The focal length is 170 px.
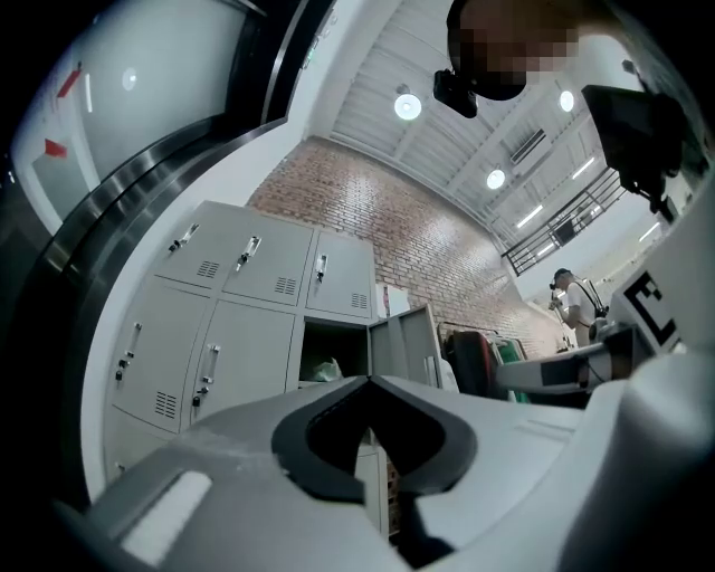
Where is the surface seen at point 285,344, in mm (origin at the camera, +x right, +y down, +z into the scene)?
(-226, 172, 474)

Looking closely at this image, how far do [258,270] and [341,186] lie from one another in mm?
1748

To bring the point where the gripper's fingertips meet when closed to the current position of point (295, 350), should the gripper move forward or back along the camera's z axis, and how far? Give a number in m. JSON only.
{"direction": "forward", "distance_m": 0.368}

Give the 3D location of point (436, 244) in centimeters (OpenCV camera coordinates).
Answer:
(99.6, -57.6, 205.4)

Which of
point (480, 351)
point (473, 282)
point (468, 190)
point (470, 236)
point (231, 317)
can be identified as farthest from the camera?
point (468, 190)

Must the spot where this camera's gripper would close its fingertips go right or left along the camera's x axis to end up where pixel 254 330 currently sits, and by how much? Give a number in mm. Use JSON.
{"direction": "left", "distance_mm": 326}

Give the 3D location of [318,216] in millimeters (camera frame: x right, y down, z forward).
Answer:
(-366, -645, 1418)

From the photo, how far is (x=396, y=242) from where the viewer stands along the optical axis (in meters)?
1.676

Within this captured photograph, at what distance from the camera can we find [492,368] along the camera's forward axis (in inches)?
29.13

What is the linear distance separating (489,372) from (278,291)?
1.100 m

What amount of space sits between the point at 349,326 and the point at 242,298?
1.240ft

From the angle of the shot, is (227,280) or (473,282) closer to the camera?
(227,280)

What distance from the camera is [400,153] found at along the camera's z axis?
9.794ft

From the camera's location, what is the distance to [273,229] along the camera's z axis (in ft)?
2.174

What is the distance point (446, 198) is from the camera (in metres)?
3.582

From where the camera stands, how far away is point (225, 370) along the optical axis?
36.2 cm

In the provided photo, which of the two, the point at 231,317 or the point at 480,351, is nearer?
the point at 231,317

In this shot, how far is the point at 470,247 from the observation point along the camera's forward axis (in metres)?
2.620

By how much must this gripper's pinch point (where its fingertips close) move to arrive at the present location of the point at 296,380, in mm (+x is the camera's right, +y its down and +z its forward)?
(-192, 215, 328)

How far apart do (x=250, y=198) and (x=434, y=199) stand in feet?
10.638

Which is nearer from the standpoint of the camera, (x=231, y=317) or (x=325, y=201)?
(x=231, y=317)

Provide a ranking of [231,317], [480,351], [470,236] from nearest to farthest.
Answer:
[231,317]
[480,351]
[470,236]

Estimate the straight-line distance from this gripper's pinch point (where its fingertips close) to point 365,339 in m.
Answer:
0.520

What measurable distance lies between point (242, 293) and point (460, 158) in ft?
15.594

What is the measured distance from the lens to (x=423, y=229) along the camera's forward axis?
2110 millimetres

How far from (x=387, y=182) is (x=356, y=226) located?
1.531 meters

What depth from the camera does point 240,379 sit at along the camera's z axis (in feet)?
1.218
